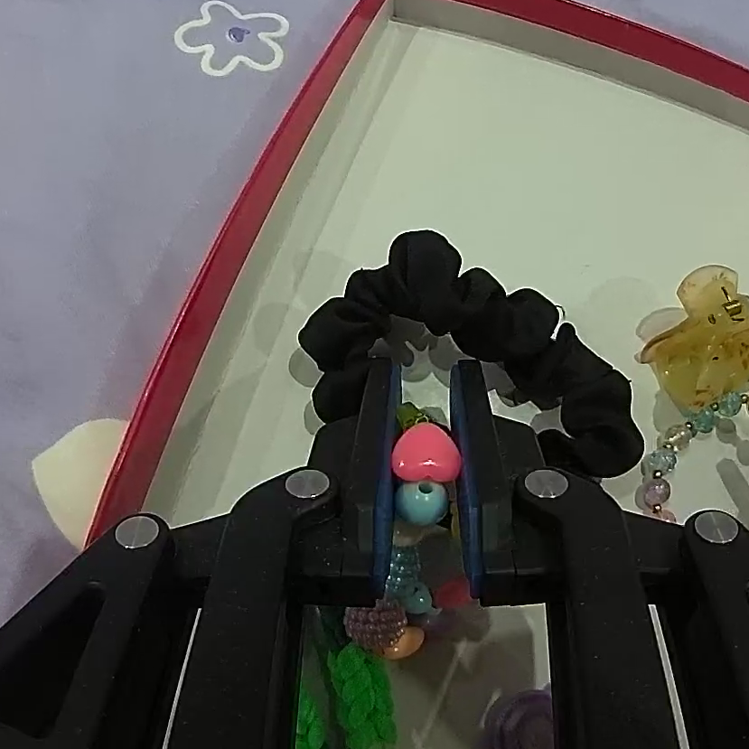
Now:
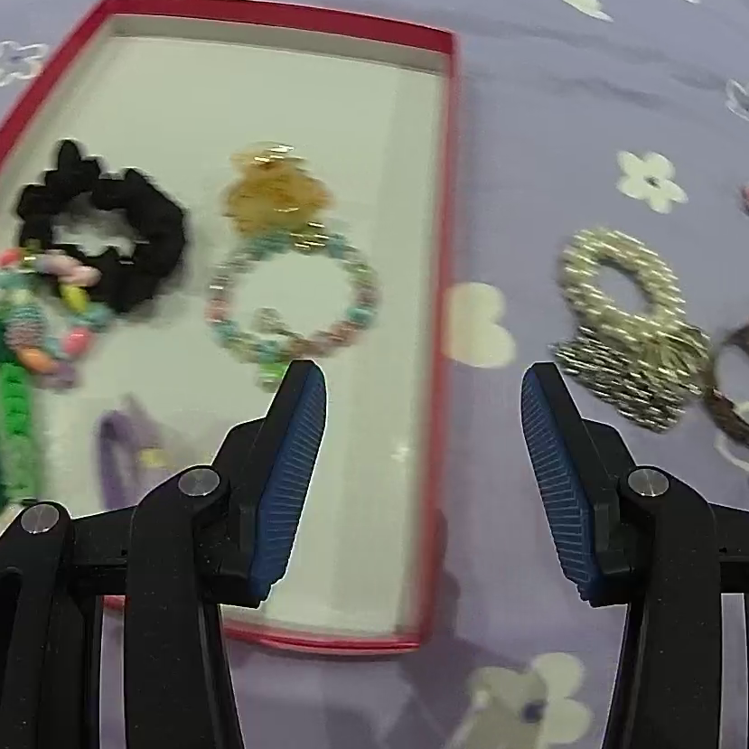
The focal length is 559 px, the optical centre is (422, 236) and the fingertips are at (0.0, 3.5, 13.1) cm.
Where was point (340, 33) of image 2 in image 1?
[704, 82]
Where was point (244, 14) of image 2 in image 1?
[577, 24]
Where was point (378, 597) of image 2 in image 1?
out of view
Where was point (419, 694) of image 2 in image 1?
out of view
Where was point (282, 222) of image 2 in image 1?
[739, 390]
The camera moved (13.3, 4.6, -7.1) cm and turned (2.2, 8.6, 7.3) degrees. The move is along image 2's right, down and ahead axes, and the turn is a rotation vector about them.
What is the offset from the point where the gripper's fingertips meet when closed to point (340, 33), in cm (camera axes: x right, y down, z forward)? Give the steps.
Same point in image 1: (704, 82)
Lens distortion: too large to triangulate
Estimated depth ≈ 29.9 cm
Right of the camera ≈ -4.7 cm
Down from the camera ≈ -11.4 cm
From the fingertips = (right, down, depth) - fingertips = (-4.7, -11.4, 29.9) - (0.0, 3.5, 13.1) = (-4.7, -14.9, 16.8) cm
Between the fingers? no
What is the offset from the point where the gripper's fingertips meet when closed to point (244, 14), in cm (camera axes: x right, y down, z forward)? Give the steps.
Same point in image 1: (577, 24)
Lens distortion: too large to triangulate
Estimated depth ≈ 29.0 cm
Right of the camera ≈ -10.2 cm
Down from the camera ≈ -12.7 cm
From the fingertips = (right, down, depth) - fingertips = (-10.2, -12.7, 29.0) - (0.0, 3.5, 13.1) = (-10.2, -16.2, 15.9) cm
Between the fingers? no
